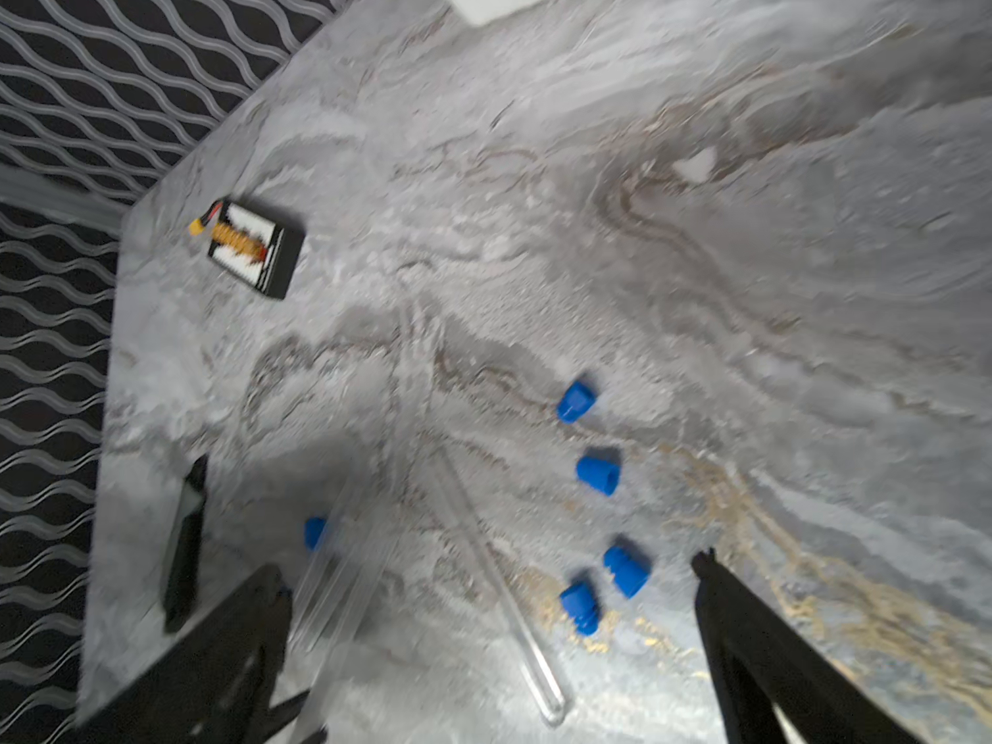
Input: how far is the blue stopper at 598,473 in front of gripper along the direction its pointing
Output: About 11.7cm
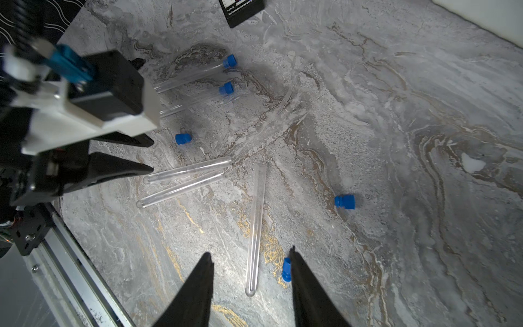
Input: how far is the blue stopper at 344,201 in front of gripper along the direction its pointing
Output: About 10.9cm
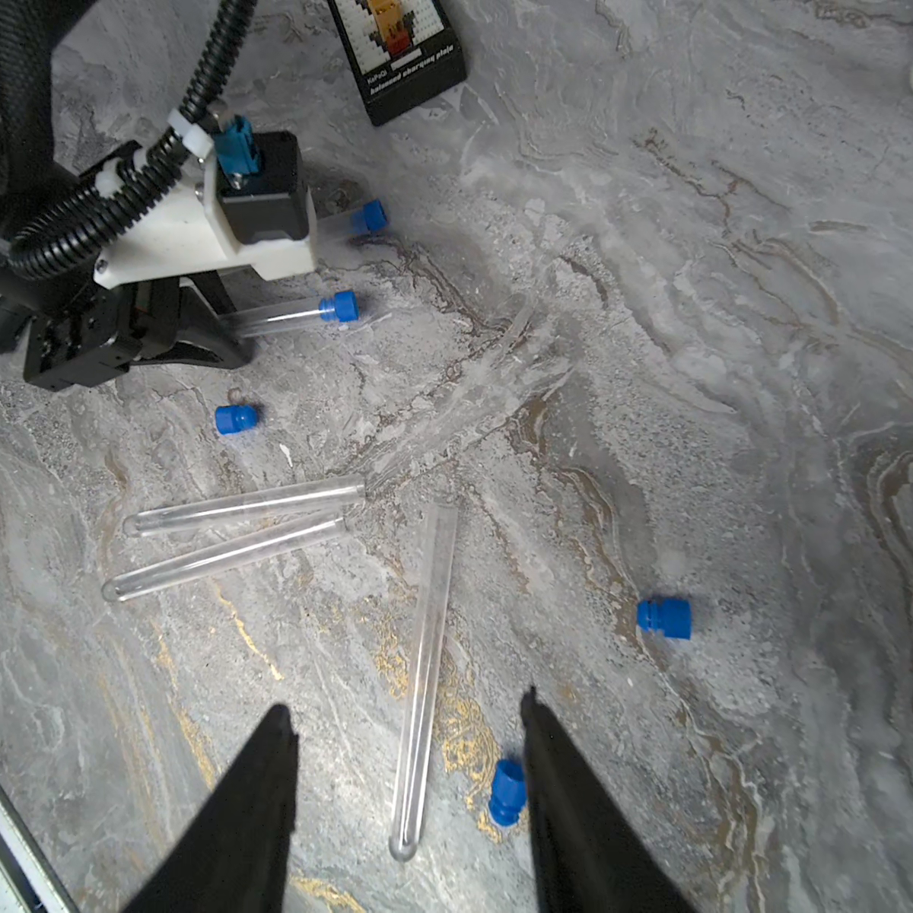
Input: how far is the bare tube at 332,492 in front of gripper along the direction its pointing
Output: About 18.1cm
